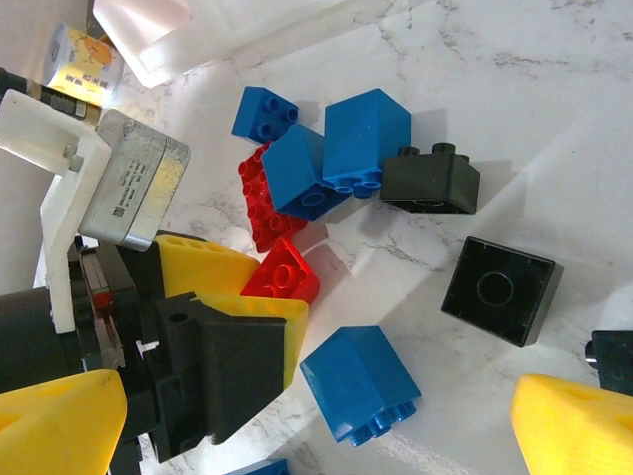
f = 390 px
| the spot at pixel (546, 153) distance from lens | 15.8 cm |
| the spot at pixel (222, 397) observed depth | 14.9 cm |
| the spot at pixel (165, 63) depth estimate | 32.1 cm |
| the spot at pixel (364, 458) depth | 19.1 cm |
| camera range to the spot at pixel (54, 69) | 43.7 cm |
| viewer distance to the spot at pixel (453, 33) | 19.3 cm |
